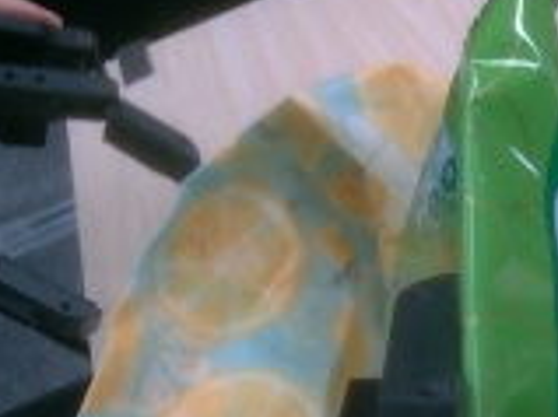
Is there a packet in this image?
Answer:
yes
